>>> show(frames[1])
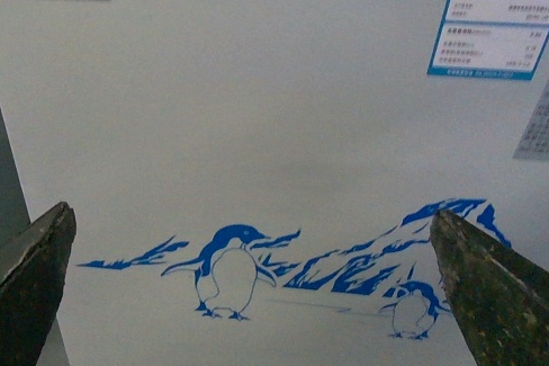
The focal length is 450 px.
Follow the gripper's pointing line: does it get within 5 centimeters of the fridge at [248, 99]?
No
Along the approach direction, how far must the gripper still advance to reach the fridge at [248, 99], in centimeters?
Moving straight along its axis, the tool tip reaches the level of the fridge at [248, 99] after 20.3 centimeters.
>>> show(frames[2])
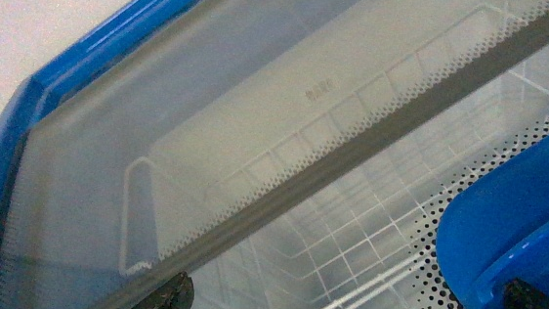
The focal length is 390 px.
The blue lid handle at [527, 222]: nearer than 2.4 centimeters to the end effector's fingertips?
No
